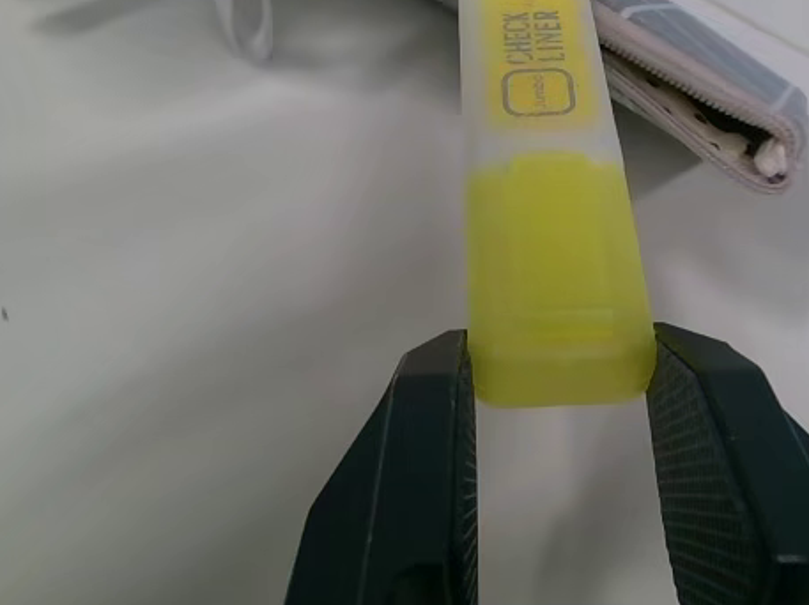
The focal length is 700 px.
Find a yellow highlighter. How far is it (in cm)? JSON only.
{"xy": [560, 321], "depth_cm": 8.9}
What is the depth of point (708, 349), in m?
0.08
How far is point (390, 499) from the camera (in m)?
0.06
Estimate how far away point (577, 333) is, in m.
0.09
